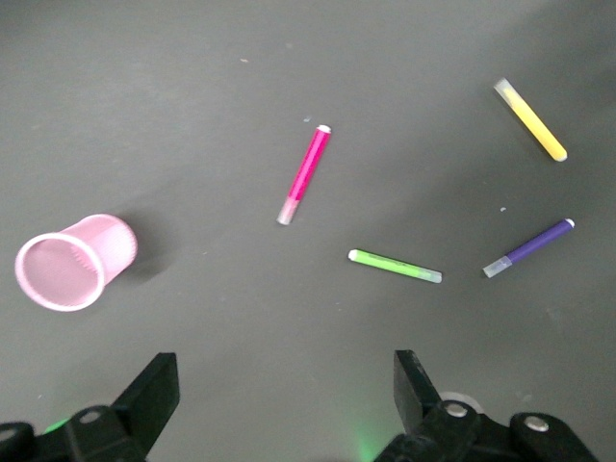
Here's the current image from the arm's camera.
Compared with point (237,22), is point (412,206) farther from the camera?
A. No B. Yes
B. Yes
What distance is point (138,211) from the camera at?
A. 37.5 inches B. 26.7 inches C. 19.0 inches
C. 19.0 inches
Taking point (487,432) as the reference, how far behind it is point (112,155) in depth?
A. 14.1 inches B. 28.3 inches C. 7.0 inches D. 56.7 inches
A. 14.1 inches
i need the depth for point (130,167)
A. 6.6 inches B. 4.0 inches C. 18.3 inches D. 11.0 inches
C. 18.3 inches
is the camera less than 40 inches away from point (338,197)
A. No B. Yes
B. Yes
